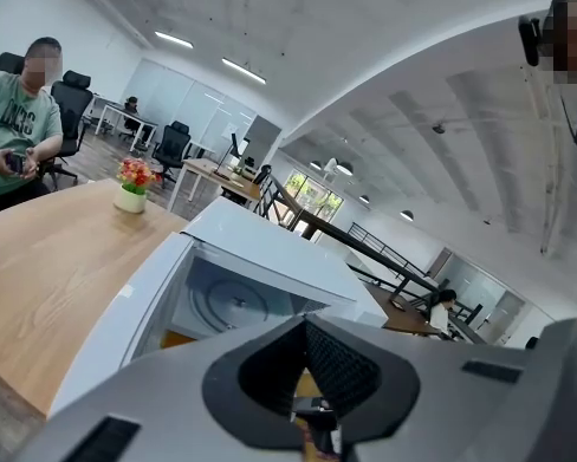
> Which is at less depth: the spot at (292, 67) or the spot at (354, 212)?
spot at (292, 67)
> what is distance of the spot at (248, 297) to the camera
(in centimeters) Number only.
49.8
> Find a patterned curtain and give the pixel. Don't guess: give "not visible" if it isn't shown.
not visible
> Say the depth of the microwave at (261, 262). (in centimeters) Number only. Don't guess: give "not visible" if it isn't shown.
28.7
